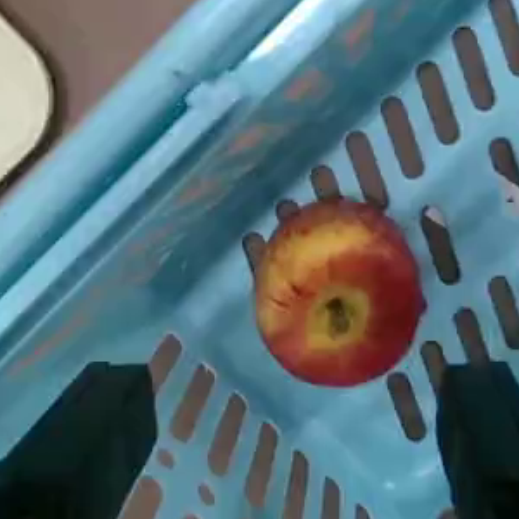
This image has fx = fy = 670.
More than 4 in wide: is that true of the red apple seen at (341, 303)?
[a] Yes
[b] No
b
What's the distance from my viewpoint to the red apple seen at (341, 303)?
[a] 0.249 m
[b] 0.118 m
a
